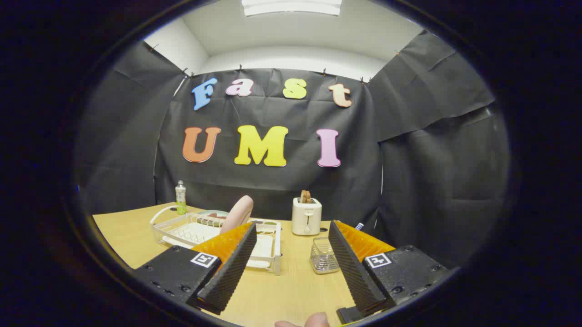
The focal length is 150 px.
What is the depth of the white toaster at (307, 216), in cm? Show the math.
True span ≈ 12.1 cm
Opposite edges: (291, 215), (320, 217)
Span in pixels = √((320 - 291)² + (217 - 215)²) = 29 px
Depth = focal length · true span / span in pixels = 150 · 12.1 / 29 = 62.6 cm
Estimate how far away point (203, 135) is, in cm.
88.6
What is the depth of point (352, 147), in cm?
101.0
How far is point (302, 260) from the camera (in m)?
0.35
